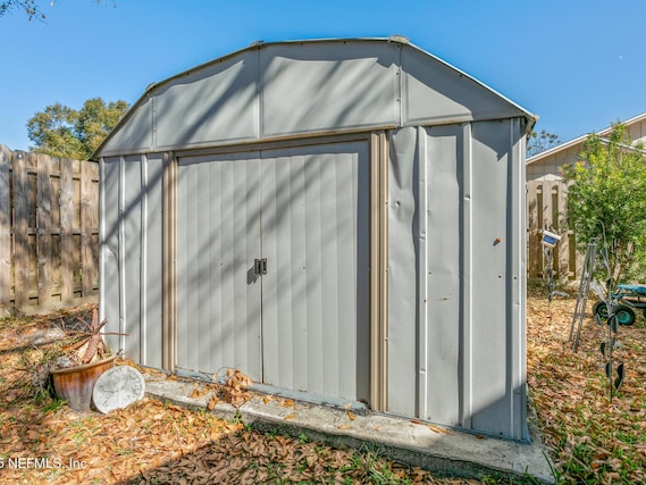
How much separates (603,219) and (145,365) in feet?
22.8

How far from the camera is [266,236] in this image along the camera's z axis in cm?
300

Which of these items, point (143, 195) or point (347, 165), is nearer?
point (347, 165)

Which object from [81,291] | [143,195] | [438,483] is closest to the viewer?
[438,483]

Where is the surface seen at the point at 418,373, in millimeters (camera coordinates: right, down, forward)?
(658, 899, 2446)

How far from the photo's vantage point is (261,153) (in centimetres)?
304

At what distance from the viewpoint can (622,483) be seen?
1.95 m

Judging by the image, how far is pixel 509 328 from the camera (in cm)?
222

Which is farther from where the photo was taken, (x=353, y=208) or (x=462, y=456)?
(x=353, y=208)

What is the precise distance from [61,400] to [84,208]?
12.5ft

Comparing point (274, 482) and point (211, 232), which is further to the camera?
point (211, 232)

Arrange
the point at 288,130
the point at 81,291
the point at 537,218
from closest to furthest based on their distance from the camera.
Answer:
1. the point at 288,130
2. the point at 81,291
3. the point at 537,218

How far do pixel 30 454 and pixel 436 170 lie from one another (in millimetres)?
3331

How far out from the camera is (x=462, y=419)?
2343mm

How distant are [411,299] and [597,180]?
5.49 m

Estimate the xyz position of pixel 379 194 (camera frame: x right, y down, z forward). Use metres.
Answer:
(0.41, -0.34, 2.55)

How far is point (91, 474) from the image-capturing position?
2222mm

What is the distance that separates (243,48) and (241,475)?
317 centimetres

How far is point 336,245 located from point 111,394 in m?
2.19

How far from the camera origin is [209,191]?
129 inches

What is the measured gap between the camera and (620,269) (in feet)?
19.3

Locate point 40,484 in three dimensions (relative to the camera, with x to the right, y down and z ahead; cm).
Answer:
(-170, 145, 215)

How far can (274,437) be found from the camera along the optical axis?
251 centimetres
